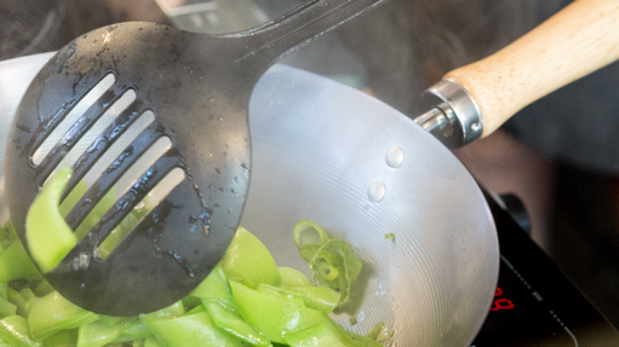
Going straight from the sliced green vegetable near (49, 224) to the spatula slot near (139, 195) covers 1.3 inches.
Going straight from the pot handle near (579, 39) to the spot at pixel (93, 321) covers 8.7 inches.
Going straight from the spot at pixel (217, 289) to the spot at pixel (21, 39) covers 6.9 inches.
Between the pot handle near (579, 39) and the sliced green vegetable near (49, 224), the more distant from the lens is the pot handle.
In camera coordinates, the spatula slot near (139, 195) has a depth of 15.7 inches.
